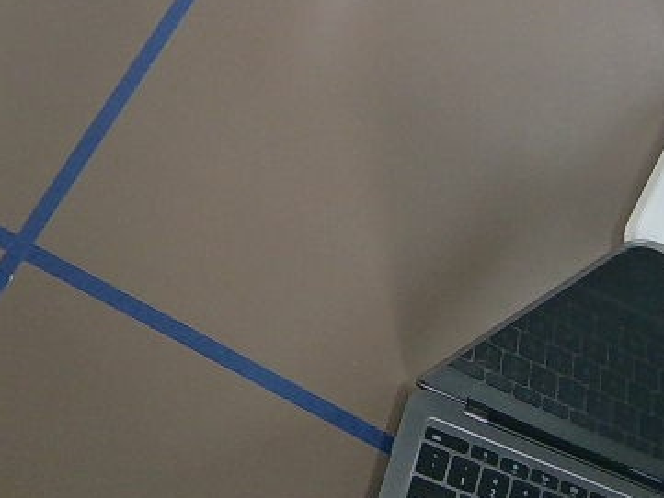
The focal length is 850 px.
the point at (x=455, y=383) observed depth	19.0 in
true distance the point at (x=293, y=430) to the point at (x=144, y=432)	3.2 in
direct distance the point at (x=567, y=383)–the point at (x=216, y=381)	7.3 in
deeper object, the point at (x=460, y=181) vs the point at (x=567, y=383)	The point at (x=460, y=181)
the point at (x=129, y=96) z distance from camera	19.6 in
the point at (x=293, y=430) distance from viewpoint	18.8 in
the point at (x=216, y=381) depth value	18.6 in
